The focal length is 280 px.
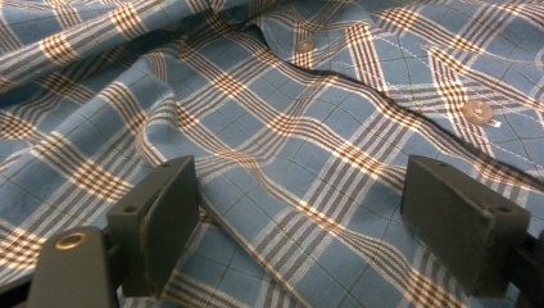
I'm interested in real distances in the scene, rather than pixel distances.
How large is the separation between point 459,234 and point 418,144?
0.053 meters

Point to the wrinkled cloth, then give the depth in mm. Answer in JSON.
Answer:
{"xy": [282, 146], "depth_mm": 125}

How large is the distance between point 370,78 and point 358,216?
7.6 cm

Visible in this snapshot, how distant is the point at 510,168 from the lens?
0.109 m

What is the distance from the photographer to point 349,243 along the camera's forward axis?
89 millimetres

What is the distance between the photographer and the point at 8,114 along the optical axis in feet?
0.453

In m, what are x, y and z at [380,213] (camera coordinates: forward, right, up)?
(0.098, 0.038, -0.021)

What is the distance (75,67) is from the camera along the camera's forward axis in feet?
0.483

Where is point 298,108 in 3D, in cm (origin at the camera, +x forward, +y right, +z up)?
(14.5, 1.4, 2.4)

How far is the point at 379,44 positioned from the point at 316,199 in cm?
10.4

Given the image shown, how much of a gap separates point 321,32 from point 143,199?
14.6cm

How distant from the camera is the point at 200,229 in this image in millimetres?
98

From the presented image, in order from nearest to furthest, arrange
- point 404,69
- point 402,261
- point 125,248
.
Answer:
point 125,248, point 402,261, point 404,69

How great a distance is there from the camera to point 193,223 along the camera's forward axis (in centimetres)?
9.3

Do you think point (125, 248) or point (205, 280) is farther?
point (205, 280)

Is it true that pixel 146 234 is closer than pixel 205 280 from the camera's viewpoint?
Yes

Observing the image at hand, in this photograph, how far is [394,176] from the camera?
0.332 ft

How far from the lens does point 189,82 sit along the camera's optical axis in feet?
0.516
